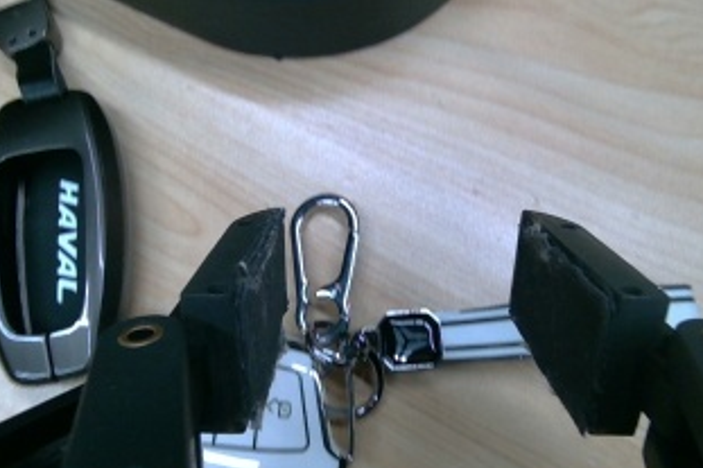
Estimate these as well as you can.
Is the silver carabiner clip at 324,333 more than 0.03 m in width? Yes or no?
No.
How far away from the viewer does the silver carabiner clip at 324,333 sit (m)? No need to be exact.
0.14
